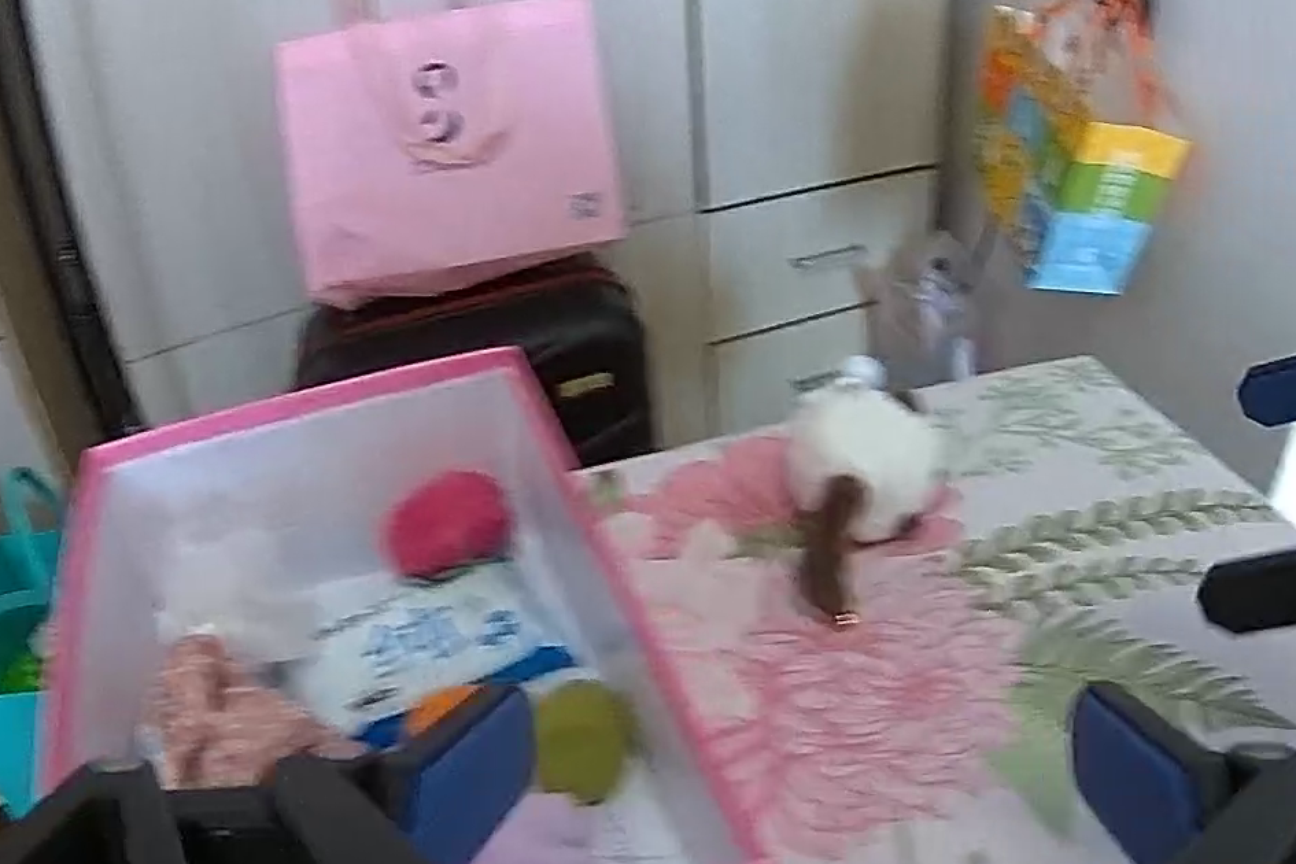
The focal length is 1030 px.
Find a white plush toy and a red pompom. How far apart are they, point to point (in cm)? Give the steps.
White plush toy: at (864, 469), depth ≈ 47.2 cm
Red pompom: at (446, 524), depth ≈ 43.5 cm
Offset across the image ≈ 18.8 cm
Depth offset = 47.2 - 43.5 = 3.7 cm
Distance = √(offset across the image² + depth offset²) = √(18.8² + 3.7²) = 19.2 cm
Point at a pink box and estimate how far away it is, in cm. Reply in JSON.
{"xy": [620, 606], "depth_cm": 33.9}
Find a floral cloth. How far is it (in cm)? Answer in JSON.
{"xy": [213, 709], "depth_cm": 30.7}
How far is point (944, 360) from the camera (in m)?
1.33
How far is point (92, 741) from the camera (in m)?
0.29
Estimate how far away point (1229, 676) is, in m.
0.44
